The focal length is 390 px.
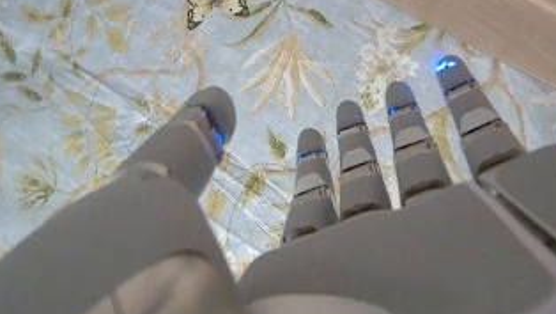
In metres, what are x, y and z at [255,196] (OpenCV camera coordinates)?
(-0.026, 0.043, 0.509)

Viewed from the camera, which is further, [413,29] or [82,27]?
[82,27]

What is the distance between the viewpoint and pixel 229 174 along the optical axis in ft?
1.687

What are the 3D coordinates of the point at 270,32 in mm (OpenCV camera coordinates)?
(-9, -146, 496)

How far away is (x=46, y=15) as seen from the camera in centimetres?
55.7

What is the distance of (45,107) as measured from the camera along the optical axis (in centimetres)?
56.3

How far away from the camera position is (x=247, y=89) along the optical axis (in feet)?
1.658

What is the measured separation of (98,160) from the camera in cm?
55.1

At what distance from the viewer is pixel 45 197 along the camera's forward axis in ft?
1.866

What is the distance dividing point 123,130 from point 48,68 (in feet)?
0.434

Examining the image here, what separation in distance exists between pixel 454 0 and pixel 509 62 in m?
0.130

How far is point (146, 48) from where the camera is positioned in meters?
0.530

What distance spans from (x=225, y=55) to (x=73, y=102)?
0.216 meters

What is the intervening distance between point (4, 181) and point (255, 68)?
374 millimetres

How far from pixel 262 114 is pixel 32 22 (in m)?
0.341

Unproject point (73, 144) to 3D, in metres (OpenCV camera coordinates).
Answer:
(-0.269, -0.018, 0.557)

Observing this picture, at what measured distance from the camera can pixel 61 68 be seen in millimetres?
556

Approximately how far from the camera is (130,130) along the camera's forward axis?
1.772 feet

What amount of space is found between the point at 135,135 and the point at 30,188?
16.1cm
